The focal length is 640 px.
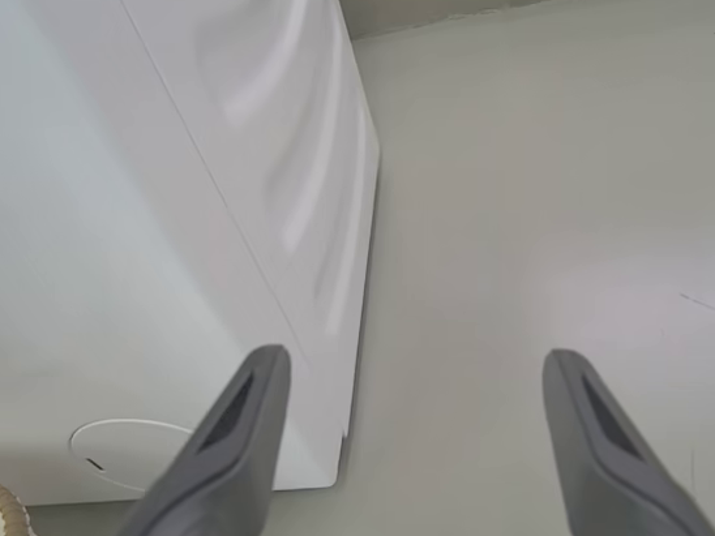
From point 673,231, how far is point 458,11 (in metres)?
0.528

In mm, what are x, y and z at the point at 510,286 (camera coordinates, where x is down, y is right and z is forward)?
(15, 133, 554)

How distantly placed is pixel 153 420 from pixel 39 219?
0.520 feet

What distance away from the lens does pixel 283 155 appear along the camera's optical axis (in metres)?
0.411

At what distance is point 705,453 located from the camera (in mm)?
405

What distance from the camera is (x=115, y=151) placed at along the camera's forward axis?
255mm

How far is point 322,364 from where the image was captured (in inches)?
17.38

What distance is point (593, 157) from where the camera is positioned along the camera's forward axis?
0.643 m

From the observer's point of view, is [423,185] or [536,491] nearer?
[536,491]

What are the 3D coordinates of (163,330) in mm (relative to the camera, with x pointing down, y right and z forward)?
(31, -95, 328)

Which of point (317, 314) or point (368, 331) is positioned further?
point (368, 331)

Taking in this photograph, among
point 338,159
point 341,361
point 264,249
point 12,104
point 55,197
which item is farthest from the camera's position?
point 338,159

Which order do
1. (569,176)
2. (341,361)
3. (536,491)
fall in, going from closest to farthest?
(536,491)
(341,361)
(569,176)

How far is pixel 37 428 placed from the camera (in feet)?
1.350

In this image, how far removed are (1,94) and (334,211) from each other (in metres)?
0.293

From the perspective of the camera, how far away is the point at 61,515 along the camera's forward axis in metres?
0.506

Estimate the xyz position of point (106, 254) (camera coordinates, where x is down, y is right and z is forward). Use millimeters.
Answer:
(-6, -110, 293)

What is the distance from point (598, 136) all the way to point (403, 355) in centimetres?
32.7

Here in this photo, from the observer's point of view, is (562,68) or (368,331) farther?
(562,68)

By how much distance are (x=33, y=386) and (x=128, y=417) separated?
0.180 ft

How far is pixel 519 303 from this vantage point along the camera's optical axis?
0.538 metres

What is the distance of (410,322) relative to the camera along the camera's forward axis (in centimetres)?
55.8

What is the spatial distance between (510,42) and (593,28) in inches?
4.19
